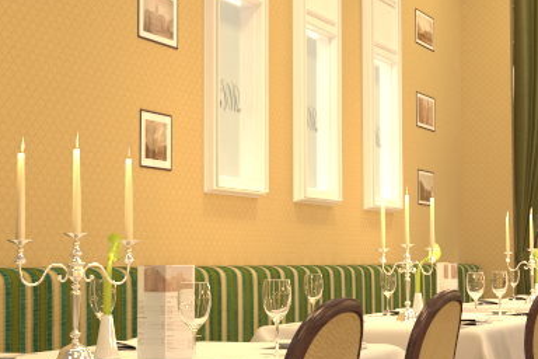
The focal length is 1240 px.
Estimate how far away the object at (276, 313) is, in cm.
369.9
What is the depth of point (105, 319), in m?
3.924
